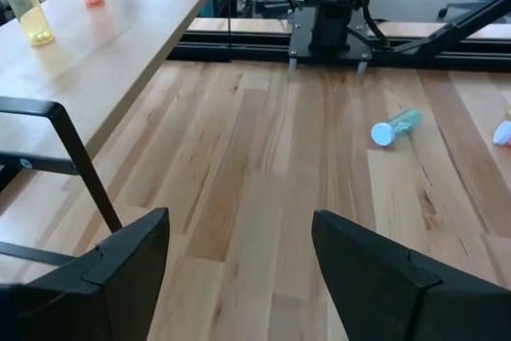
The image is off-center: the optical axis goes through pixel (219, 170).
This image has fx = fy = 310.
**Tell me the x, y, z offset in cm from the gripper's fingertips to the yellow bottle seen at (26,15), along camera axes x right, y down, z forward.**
(-17.5, -15.1, 15.7)

